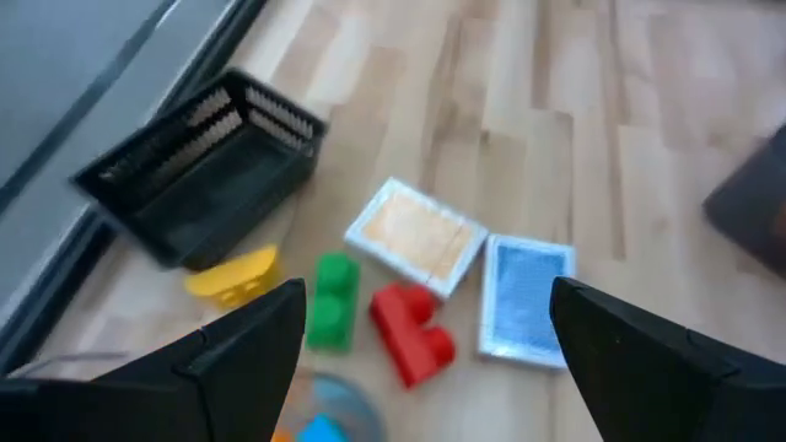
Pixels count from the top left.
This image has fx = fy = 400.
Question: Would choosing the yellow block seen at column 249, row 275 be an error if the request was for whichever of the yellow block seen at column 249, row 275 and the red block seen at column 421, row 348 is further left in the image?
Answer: no

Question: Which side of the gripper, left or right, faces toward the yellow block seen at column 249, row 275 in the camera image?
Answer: left

